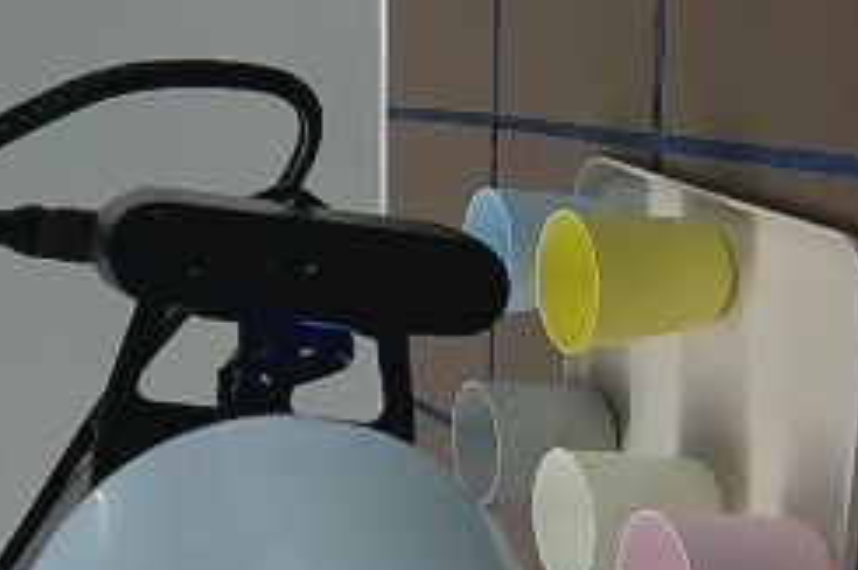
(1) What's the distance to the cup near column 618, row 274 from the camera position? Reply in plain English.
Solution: Its depth is about 843 mm.
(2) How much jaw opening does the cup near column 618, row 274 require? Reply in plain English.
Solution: My estimate is 63 mm.
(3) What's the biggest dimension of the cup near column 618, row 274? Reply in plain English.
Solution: Looks like 103 mm.
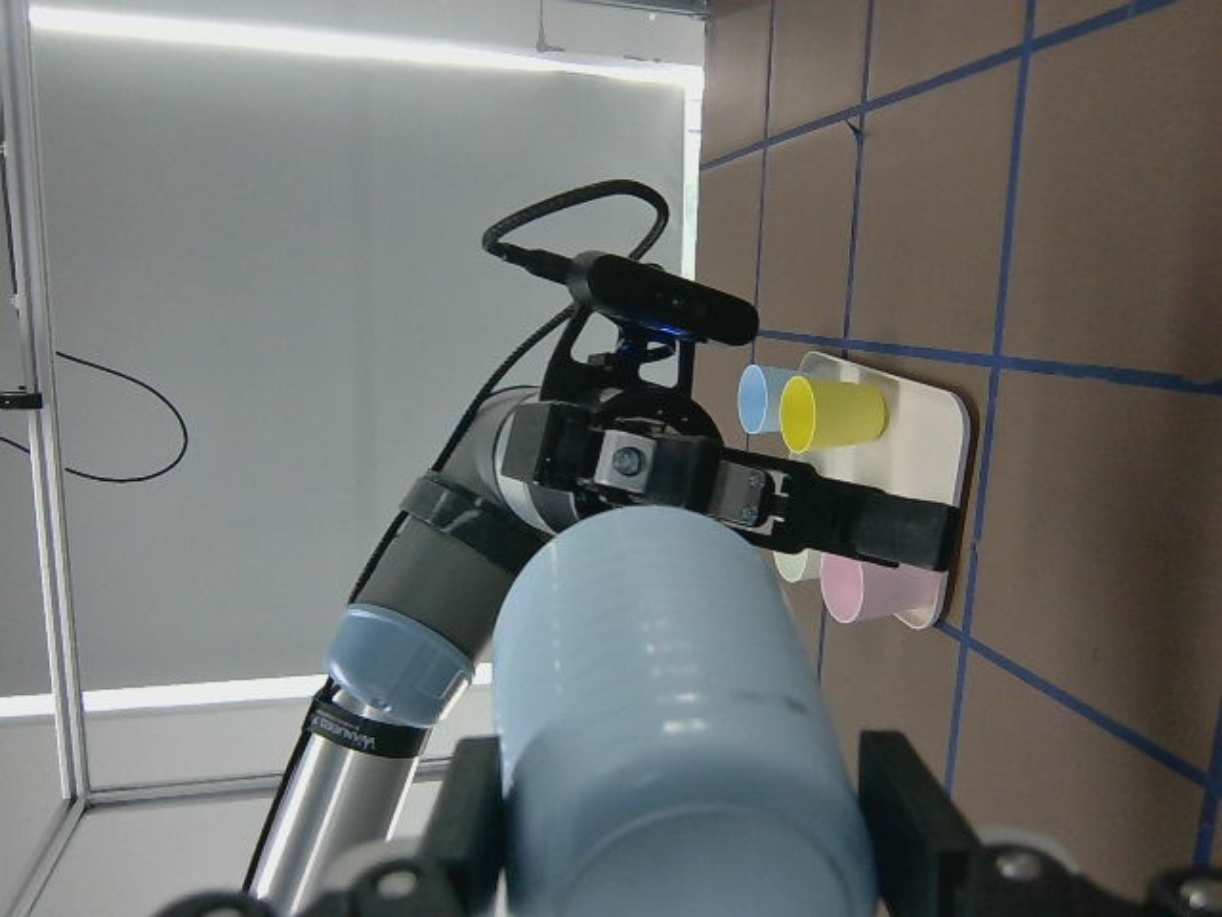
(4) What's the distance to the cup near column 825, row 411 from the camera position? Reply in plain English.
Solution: Its depth is about 858 mm.
